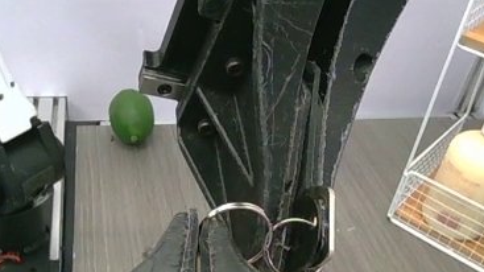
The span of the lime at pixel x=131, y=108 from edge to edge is 5.9 centimeters.
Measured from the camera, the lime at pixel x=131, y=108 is 70.2 centimeters away.
